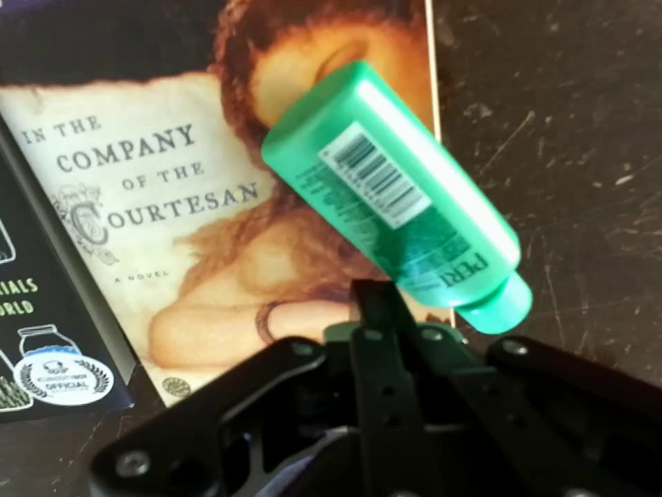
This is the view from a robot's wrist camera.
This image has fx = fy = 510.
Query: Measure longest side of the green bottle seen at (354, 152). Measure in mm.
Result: 102 mm
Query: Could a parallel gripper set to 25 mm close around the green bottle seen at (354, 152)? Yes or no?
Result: No
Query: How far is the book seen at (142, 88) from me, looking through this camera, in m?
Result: 0.151 m
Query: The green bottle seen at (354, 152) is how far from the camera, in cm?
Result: 13.5 cm
